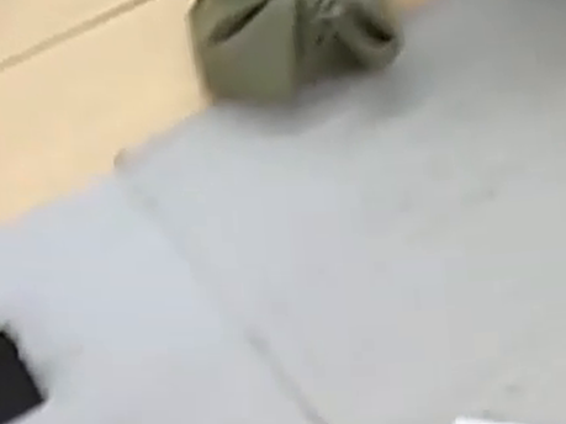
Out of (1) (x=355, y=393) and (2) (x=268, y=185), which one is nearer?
(1) (x=355, y=393)

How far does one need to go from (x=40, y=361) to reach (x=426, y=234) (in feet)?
0.580

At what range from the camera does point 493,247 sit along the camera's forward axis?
1.481ft

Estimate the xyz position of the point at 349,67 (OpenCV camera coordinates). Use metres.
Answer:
(0.034, -0.072, 0.497)

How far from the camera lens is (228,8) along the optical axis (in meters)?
0.499

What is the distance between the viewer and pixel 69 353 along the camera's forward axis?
0.428 metres

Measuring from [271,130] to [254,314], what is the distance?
0.100 meters

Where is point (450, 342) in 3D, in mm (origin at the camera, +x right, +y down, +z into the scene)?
(73, 57, 423)

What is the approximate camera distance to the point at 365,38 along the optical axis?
499 mm

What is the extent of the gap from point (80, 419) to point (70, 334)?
40 millimetres

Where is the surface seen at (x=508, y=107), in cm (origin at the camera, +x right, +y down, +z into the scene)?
(11.4, -5.3, 49.3)

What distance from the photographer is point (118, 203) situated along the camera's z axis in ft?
1.565

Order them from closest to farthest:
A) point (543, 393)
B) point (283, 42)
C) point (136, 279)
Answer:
point (543, 393) → point (136, 279) → point (283, 42)

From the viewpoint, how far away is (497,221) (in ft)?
1.508

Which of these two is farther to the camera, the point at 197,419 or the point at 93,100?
the point at 93,100

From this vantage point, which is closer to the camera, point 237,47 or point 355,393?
point 355,393

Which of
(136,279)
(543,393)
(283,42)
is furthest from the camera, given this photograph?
(283,42)

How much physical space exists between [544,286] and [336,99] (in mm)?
140

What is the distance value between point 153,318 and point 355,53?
167 millimetres

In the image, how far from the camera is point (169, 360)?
42.7 centimetres

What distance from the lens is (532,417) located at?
15.71 inches

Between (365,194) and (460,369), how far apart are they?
10.0cm

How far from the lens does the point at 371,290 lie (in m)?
0.441
